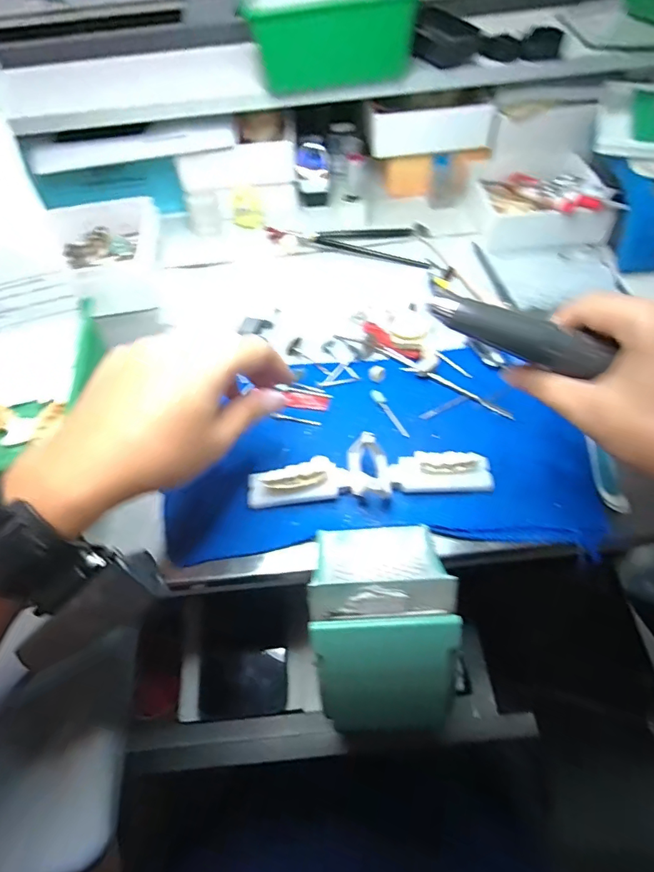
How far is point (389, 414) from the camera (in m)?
0.38
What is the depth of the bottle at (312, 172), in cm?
57.1
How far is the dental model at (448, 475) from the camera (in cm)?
33.9
